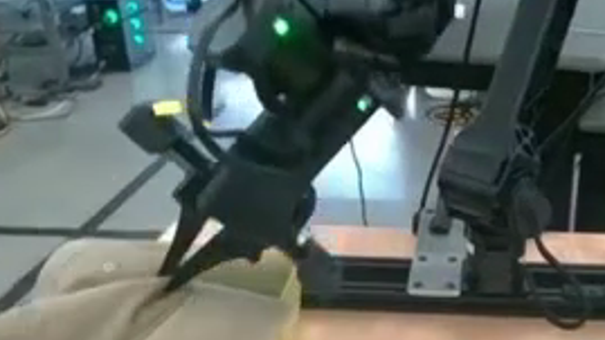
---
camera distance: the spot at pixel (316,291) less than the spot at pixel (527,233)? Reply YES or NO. YES
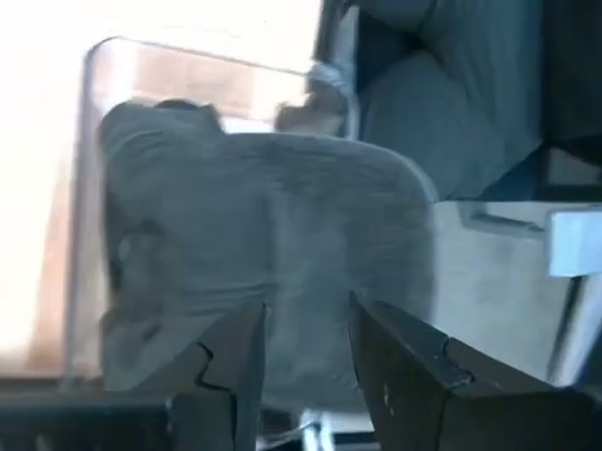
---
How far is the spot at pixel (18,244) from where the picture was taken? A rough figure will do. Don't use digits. Twenty-eight centimetres
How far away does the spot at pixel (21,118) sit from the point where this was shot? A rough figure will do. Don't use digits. Twenty-seven centimetres
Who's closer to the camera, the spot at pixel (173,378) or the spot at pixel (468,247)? The spot at pixel (173,378)
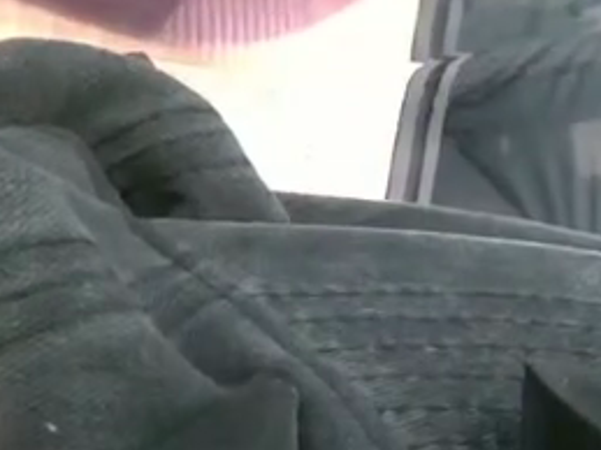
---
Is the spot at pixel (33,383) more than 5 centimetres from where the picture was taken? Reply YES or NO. YES
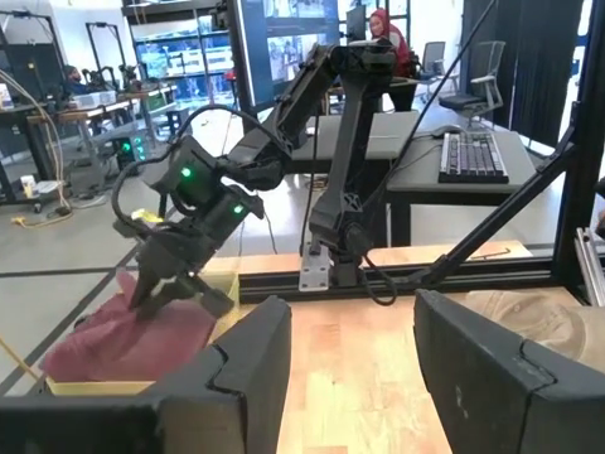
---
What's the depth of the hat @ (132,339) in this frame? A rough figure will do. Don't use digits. Fifty-one centimetres
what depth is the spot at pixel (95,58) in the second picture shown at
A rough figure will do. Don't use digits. Twenty-nine centimetres
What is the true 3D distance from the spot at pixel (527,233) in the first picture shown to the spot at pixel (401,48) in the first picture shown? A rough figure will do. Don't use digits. Twenty-six centimetres
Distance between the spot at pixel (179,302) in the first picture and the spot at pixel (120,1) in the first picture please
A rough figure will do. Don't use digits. Four hundred ninety-four centimetres
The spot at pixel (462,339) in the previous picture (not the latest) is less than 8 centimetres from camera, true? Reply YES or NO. NO
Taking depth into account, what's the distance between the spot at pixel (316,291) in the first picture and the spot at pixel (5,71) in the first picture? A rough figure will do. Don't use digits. Four hundred eighty centimetres
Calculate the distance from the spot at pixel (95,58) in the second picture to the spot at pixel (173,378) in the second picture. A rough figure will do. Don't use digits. Thirty centimetres
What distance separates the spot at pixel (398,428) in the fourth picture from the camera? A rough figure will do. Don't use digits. Forty-five centimetres
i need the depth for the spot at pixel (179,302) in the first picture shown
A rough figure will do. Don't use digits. Fifty-six centimetres
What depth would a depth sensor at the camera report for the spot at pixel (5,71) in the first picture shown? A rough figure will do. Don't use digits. Four hundred ninety centimetres
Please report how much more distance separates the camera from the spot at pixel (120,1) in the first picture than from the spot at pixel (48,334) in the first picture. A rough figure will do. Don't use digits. Four hundred seventy-two centimetres
